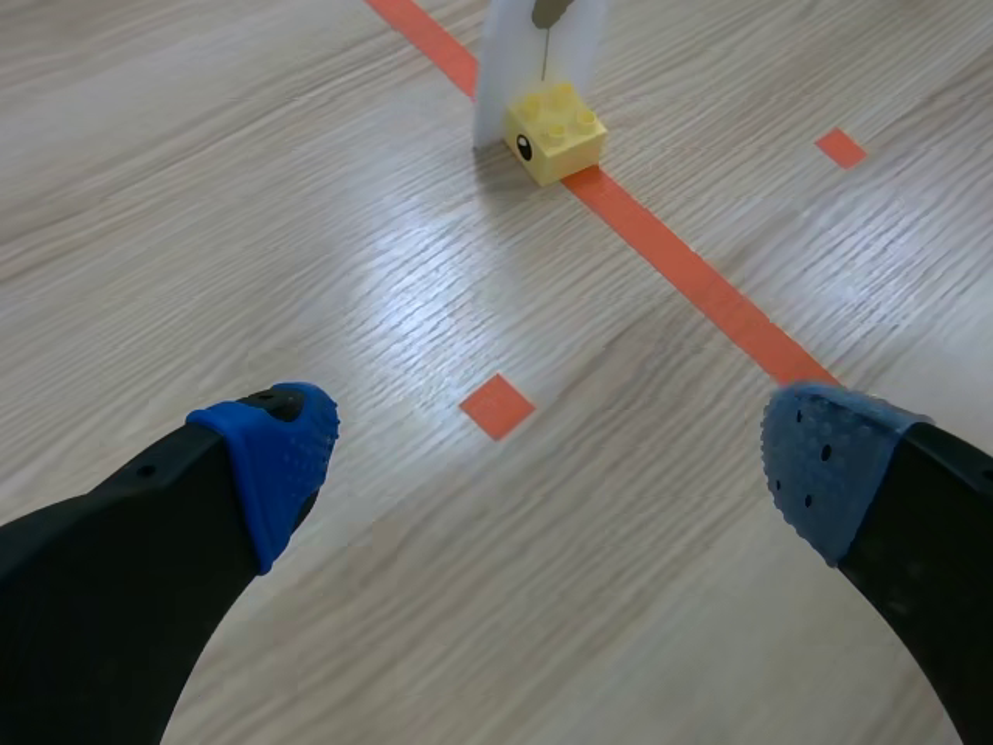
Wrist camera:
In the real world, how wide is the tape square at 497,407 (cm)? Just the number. 2.0
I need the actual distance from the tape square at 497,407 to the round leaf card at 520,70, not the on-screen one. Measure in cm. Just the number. 13.5
